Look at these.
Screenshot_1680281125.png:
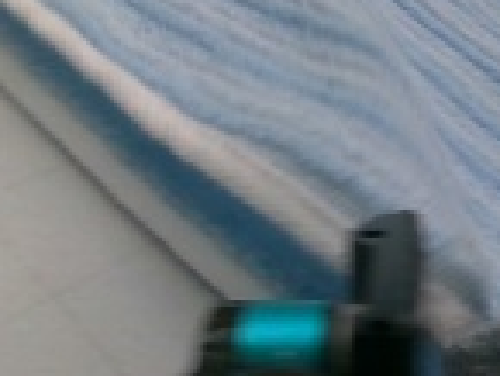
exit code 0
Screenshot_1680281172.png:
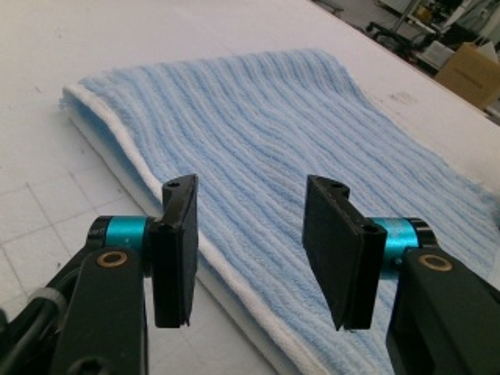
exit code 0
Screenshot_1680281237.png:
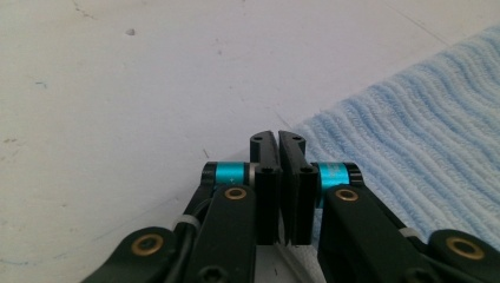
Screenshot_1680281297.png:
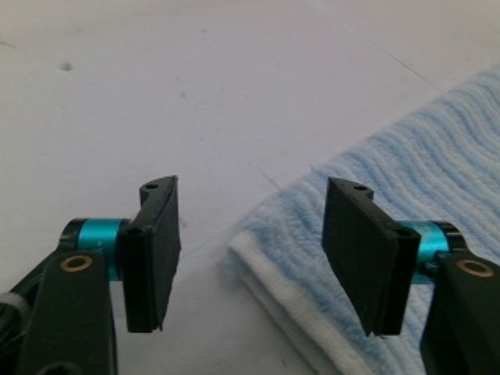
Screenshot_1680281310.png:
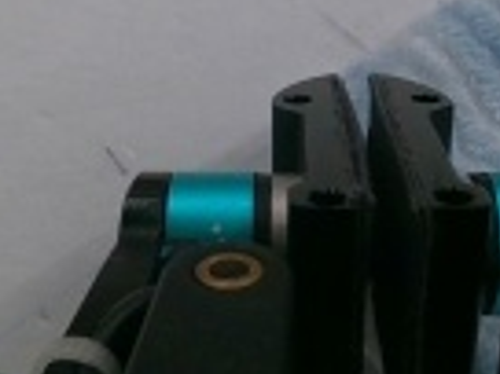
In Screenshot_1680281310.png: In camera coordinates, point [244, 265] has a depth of 72 mm.
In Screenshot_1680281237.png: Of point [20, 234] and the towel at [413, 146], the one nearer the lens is point [20, 234].
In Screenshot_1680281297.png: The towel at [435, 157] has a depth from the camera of 175 mm.
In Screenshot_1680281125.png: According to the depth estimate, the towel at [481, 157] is 185 mm from the camera.
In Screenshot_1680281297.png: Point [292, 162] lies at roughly 155 mm from the camera.
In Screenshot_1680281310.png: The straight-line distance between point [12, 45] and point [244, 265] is 73 mm.
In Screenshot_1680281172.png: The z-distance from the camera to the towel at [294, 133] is 265 mm.
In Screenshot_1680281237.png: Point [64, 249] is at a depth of 94 mm.
